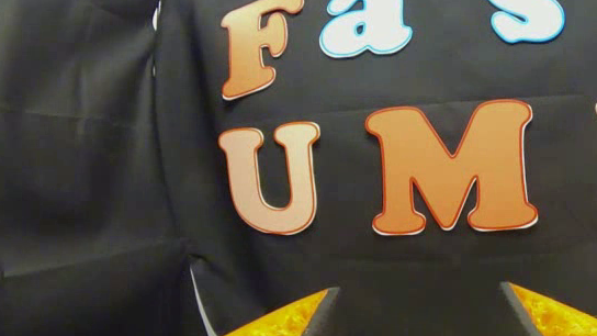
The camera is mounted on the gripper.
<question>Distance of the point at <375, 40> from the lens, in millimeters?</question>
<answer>744 mm, roughly.</answer>
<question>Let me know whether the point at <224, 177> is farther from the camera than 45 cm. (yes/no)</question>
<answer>Yes.</answer>
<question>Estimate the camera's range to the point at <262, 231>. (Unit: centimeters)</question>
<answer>Roughly 90.3 cm from the viewpoint.</answer>
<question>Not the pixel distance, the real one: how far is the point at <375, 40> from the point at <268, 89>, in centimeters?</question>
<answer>Around 31.2 cm.</answer>
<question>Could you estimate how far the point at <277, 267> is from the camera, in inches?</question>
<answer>Close to 34.7 in.</answer>
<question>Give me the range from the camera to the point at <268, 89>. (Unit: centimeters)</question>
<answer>Around 89.7 cm.</answer>
